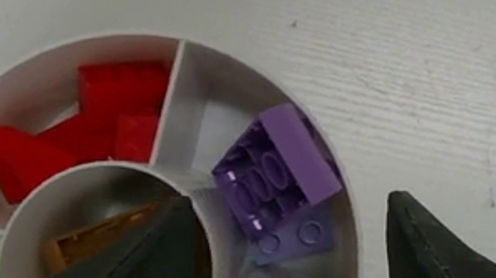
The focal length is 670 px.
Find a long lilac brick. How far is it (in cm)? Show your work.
Position in the image: (273, 173)
Edge pixels: (248, 130), (296, 214)
Size in pixels = √((296 − 248)² + (214 − 130)²) = 97 px
True size ≈ 3.1 cm
Depth = focal length × true size ÷ size in pixels = 670 × 3.1 ÷ 97 = 21.4 cm
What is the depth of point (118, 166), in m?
0.187
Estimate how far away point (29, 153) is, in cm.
22.5
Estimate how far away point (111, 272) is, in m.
0.098
